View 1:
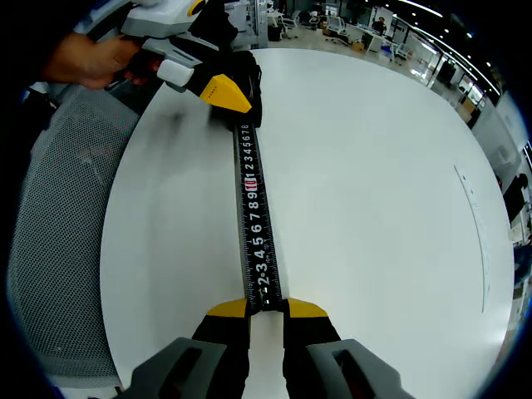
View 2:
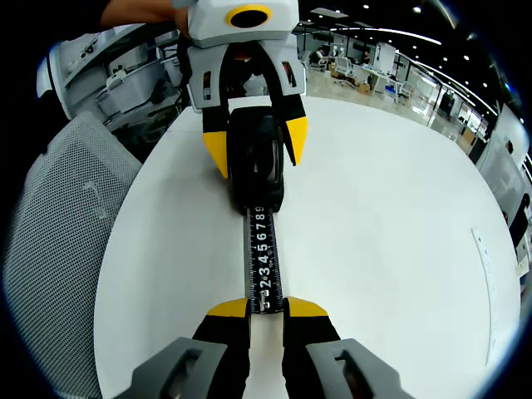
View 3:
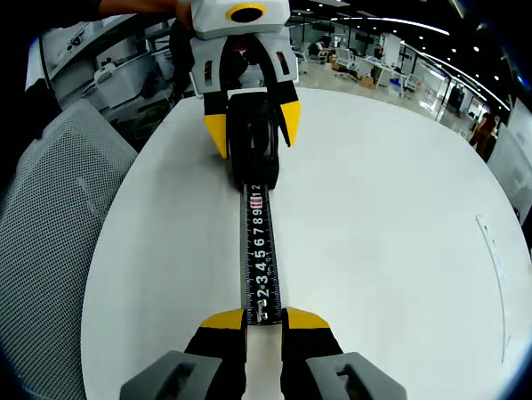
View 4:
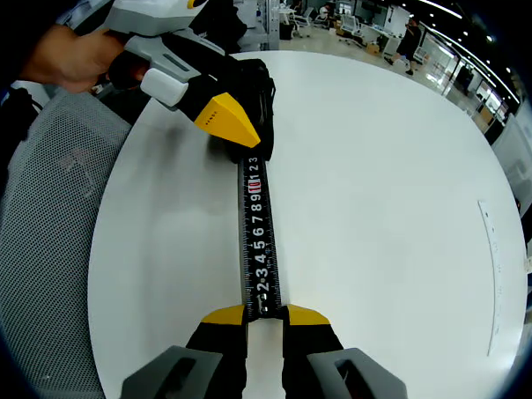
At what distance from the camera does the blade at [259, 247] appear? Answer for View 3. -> It's roughly 13.4 centimeters from the lens.
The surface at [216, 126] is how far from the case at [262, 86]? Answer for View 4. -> Estimated: 5.8 centimeters.
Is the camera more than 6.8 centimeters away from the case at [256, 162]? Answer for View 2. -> Yes
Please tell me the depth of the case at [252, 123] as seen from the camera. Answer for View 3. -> Somewhere near 16.2 centimeters.
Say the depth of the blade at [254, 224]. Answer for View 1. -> Estimated at 12.5 centimeters.
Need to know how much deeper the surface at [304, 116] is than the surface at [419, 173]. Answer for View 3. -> About 9.4 centimeters.
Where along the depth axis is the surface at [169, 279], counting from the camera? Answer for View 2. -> 13.1 centimeters.
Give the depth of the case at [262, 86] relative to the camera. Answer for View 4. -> It's roughly 14.4 centimeters from the lens.
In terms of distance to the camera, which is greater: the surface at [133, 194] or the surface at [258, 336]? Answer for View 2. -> The surface at [133, 194] is deeper.
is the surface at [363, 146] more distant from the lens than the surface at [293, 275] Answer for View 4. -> Yes
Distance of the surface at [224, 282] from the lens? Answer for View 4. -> It's roughly 12.7 centimeters from the lens.
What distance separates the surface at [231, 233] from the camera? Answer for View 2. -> 15.7 centimeters, roughly.
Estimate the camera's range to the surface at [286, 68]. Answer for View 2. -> Maybe 11.4 centimeters.
